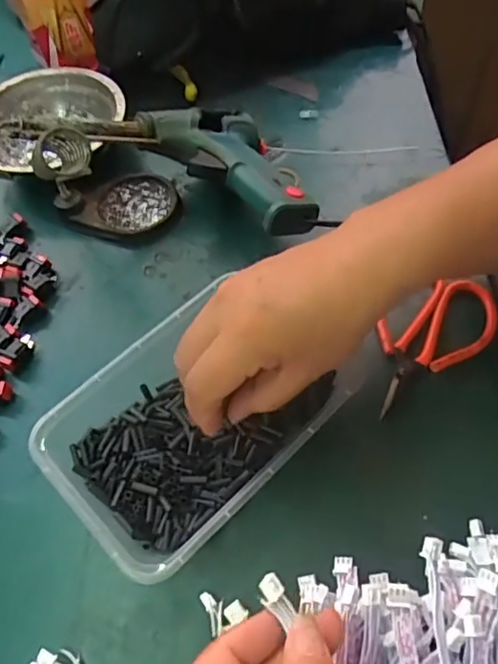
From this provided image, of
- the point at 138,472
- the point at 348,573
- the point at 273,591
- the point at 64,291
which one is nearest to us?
the point at 273,591

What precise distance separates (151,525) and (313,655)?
0.121 meters

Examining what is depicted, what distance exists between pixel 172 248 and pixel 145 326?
0.068 m

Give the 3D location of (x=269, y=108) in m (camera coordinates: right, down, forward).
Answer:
(0.018, -0.198, 0.495)

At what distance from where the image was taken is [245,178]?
1.280ft

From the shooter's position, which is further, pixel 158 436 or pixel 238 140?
pixel 238 140

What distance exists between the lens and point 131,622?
0.956ft

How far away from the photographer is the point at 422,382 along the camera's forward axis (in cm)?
34.9

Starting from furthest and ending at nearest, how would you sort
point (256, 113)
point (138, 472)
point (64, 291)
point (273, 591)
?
point (256, 113) > point (64, 291) > point (138, 472) > point (273, 591)

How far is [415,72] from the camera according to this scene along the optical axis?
0.510 m

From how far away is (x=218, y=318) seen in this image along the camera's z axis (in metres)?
0.266

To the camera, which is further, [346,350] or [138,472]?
[138,472]

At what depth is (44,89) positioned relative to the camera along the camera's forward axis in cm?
48.9

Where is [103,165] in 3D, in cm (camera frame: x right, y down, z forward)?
(-12.2, -14.0, 47.4)

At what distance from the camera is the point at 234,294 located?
26.6 cm

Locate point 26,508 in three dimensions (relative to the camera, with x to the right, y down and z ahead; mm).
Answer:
(-126, 100, 327)

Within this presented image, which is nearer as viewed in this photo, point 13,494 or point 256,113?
point 13,494

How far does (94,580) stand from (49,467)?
64mm

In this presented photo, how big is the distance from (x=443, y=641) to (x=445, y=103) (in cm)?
77.6

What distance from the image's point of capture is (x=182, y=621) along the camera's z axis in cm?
28.6

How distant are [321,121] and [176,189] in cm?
14.0

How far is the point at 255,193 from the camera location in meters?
0.386

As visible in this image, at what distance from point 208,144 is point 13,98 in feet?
0.647
